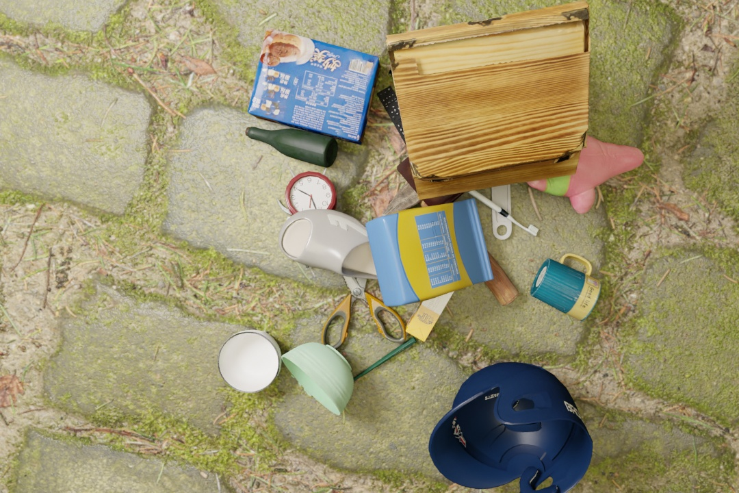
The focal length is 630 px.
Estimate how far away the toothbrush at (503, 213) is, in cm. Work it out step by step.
Opposite edges: (468, 191), (537, 233)
Actual size across the view ≈ 14.9 cm
Size in pixels = √((537 - 468)² + (233 - 191)²) = 81 px
Distance = focal length · actual size / size in pixels = 630 · 14.9 / 81 = 115.9 cm
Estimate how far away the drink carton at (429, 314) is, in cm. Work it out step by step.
Opposite edges: (452, 292), (422, 341)
Actual size across the view ≈ 10.8 cm
Size in pixels = √((452 - 422)² + (341 - 292)²) = 57 px
Distance = focal length · actual size / size in pixels = 630 · 10.8 / 57 = 119.4 cm
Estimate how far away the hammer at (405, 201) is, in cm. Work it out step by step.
Opposite edges: (395, 195), (518, 293)
Actual size across the view ≈ 29.4 cm
Size in pixels = √((518 - 395)² + (293 - 195)²) = 157 px
Distance = focal length · actual size / size in pixels = 630 · 29.4 / 157 = 118.0 cm
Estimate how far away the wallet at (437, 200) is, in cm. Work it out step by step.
Opposite edges: (397, 165), (452, 202)
Actual size across the view ≈ 12.0 cm
Size in pixels = √((452 - 397)² + (202 - 165)²) = 66 px
Distance = focal length · actual size / size in pixels = 630 · 12.0 / 66 = 114.5 cm
